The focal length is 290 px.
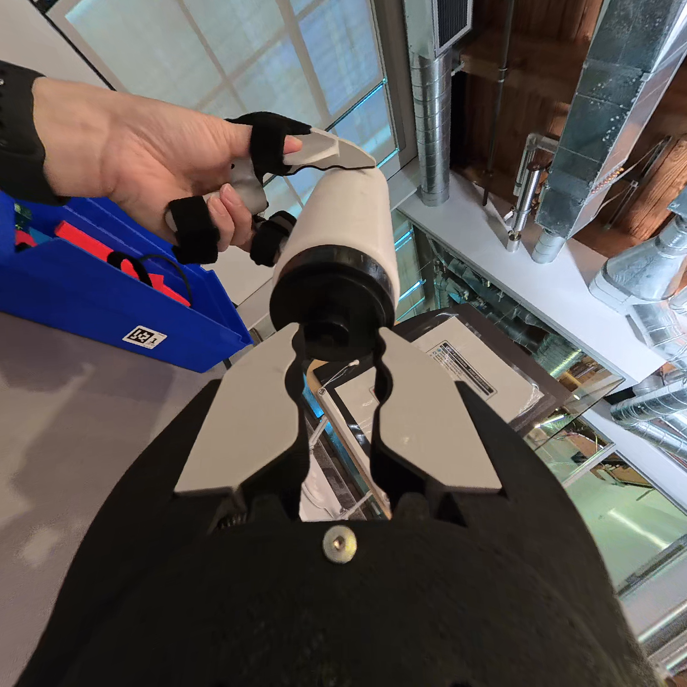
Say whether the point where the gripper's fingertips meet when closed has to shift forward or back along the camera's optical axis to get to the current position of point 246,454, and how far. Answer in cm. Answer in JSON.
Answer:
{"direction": "back", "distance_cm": 7.5}

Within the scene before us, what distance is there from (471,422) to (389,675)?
0.178 feet

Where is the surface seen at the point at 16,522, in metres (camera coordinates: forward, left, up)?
(0.186, 0.210, -0.115)

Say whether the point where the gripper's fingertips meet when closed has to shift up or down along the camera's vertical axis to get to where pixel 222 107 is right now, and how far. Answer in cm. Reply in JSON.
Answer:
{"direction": "up", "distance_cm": 189.2}

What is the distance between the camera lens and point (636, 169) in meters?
2.183

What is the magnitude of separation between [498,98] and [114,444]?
3.133 m

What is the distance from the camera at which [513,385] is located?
48.6 cm

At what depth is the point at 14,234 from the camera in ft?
0.903

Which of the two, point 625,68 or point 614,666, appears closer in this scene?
point 614,666

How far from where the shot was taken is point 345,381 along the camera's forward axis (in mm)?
517

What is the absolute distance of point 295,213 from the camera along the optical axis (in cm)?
333.9

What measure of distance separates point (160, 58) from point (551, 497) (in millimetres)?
3025

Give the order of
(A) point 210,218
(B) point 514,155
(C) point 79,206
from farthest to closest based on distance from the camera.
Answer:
(B) point 514,155 > (C) point 79,206 > (A) point 210,218

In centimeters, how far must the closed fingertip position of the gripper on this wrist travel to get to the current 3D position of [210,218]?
12.1

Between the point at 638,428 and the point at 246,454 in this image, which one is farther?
the point at 638,428

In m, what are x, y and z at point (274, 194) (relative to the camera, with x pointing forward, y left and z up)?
(3.053, 0.729, 1.578)

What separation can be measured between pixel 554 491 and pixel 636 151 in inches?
128.73

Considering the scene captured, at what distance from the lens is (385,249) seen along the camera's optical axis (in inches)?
5.90

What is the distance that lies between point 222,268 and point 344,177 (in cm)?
337.0

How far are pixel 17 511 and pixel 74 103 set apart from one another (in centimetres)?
25.0

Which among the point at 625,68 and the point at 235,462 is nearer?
the point at 235,462

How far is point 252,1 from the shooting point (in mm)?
2016

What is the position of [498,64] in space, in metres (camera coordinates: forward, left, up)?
(2.188, -1.180, 2.120)

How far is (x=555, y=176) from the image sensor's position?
2009 mm

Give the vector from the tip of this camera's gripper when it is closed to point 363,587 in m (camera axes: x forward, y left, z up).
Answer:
(-0.100, -0.004, -0.045)

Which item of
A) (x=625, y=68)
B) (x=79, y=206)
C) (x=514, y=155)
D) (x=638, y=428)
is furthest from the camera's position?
(x=514, y=155)

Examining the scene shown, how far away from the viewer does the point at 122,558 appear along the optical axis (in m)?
0.052
